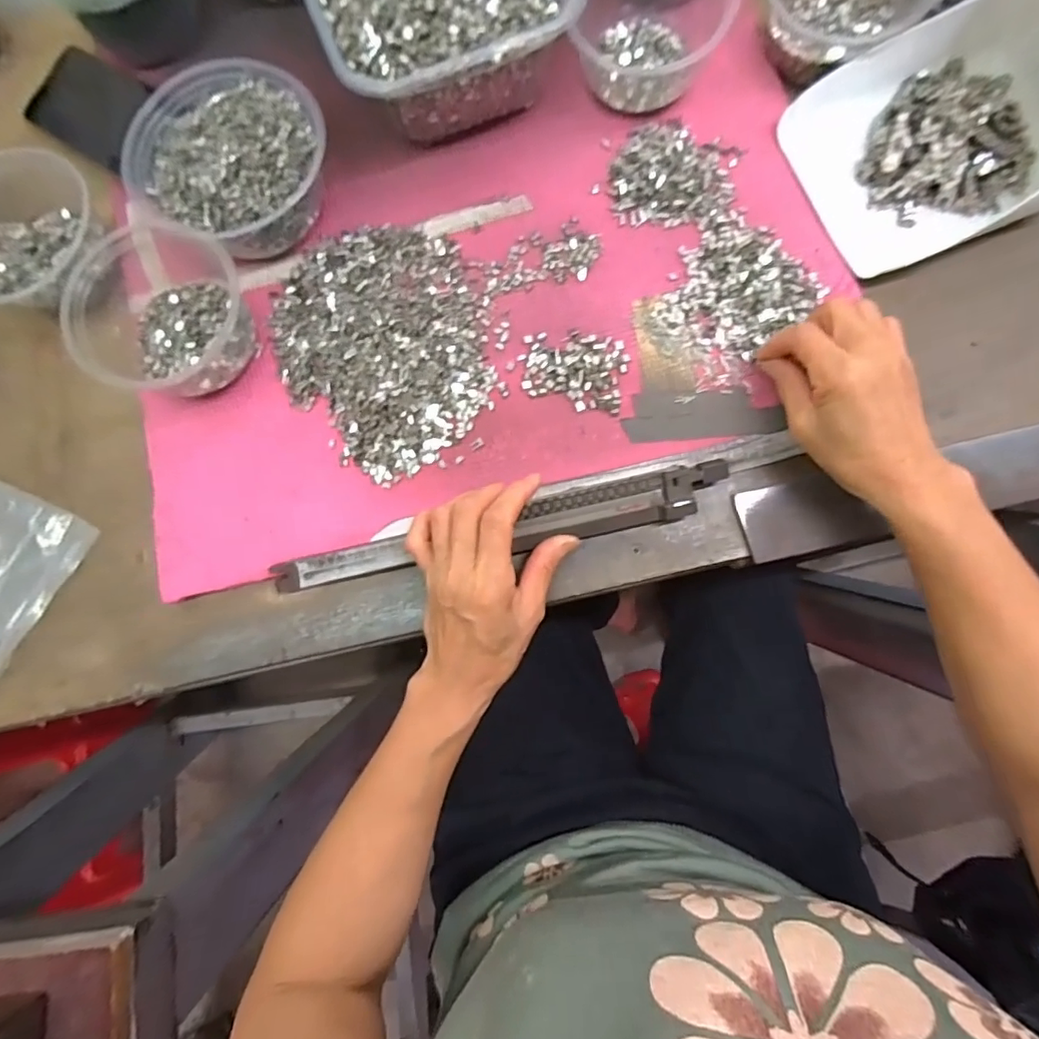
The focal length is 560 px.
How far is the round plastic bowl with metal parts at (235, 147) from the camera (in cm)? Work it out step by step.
Edges: (121, 157), (324, 157)
True span ≈ 14.6 cm
Span in the image = 324 − 121 = 203 px
Depth = focal length × true span ÷ span in the image = 560 × 14.6 ÷ 203 = 40.3 cm
